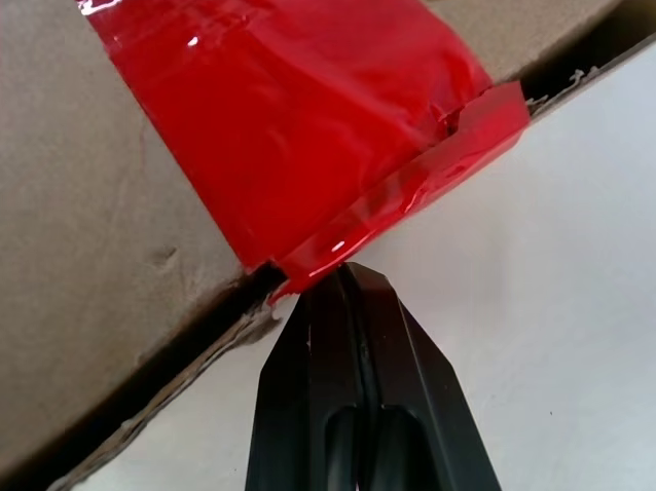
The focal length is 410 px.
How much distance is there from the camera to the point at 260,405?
0.202 ft

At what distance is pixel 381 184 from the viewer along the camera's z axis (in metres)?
0.073

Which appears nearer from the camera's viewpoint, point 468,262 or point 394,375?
point 394,375

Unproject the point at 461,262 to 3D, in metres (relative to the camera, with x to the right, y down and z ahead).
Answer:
(0.036, 0.005, 0.111)

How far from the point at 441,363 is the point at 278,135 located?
0.051 meters

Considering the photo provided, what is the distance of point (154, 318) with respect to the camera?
0.067 meters

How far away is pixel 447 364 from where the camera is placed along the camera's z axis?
67 millimetres

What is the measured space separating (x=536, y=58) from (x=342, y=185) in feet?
0.167

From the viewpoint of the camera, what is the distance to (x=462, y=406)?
0.203 feet

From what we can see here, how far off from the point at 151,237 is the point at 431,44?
2.60 inches

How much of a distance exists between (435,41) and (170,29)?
5.5 cm

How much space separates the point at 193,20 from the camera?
8.5 centimetres

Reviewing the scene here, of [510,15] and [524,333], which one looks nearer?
[510,15]

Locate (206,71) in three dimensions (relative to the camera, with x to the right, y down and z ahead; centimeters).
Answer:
(-2.5, -3.6, 8.2)

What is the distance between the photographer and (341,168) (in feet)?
0.248

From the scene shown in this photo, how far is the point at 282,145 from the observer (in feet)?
0.253

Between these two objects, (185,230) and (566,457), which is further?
(566,457)

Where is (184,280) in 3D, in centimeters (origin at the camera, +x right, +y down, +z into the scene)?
(-2.4, 0.6, 6.8)

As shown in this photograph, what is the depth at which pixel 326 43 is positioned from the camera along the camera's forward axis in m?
0.084

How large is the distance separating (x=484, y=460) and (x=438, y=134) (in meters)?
0.056
